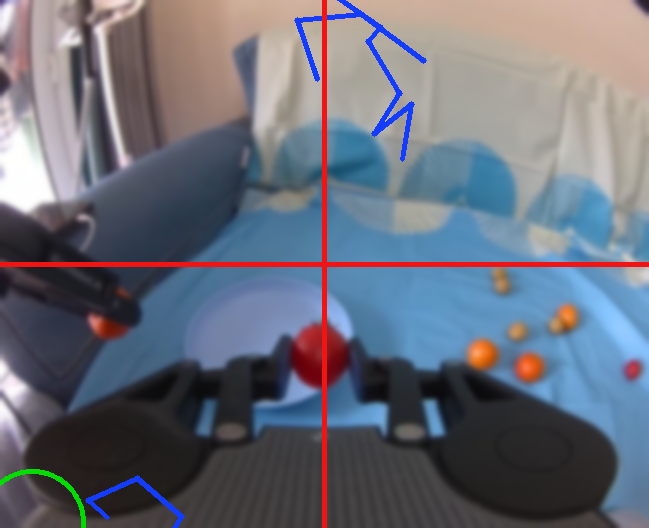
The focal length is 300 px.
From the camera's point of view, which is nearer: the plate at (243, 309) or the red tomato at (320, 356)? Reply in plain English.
The red tomato is closer to the camera.

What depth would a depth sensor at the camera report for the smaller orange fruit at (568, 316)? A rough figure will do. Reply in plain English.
It's roughly 35 cm from the lens.

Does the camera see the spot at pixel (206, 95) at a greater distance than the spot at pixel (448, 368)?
Yes

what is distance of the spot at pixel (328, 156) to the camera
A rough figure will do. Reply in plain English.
It's 62 cm away.

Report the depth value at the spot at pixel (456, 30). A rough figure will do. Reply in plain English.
Approximately 44 cm.

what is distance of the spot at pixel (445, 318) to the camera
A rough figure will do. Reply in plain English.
39 cm.

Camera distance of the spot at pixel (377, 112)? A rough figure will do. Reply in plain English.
The spot at pixel (377, 112) sits about 56 cm away.

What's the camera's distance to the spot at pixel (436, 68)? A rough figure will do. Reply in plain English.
Depth: 49 cm.

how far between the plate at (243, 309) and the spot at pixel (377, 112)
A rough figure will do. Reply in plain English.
Roughly 47 cm in a straight line.

